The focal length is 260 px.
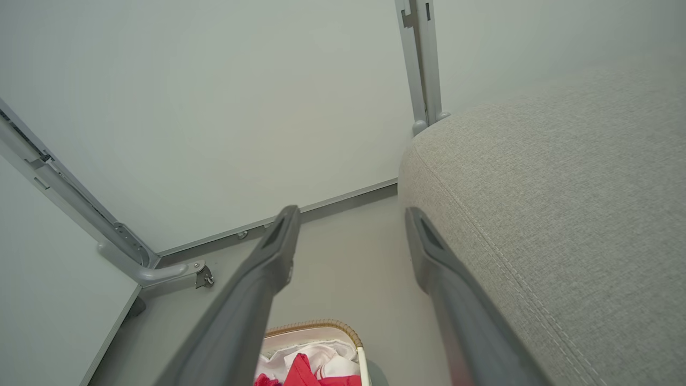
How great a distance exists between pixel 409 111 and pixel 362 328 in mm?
565

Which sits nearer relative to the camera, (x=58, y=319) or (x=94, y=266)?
(x=58, y=319)

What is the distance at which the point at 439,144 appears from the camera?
39.3 centimetres

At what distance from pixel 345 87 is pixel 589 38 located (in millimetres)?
633

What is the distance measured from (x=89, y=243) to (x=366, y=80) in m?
0.868

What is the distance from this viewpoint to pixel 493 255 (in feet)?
0.803

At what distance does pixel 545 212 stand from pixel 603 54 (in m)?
0.769

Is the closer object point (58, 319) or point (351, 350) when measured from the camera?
point (351, 350)

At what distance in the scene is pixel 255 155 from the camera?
2.441 feet

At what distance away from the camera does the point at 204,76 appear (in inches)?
24.36

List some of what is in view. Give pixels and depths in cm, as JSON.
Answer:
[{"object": "basket", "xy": [317, 326], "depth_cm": 44.9}]

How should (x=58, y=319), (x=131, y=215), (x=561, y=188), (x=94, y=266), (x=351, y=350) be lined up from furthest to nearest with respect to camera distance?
(x=131, y=215), (x=94, y=266), (x=58, y=319), (x=351, y=350), (x=561, y=188)

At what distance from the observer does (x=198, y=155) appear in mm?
730

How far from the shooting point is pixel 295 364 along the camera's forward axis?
0.420 metres

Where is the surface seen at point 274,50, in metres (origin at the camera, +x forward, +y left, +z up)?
(0.600, 0.161, 0.378)

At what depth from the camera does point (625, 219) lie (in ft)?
0.633

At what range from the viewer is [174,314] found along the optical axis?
30.78 inches

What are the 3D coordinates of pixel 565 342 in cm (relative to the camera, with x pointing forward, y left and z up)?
(17.3, -15.4, -9.0)
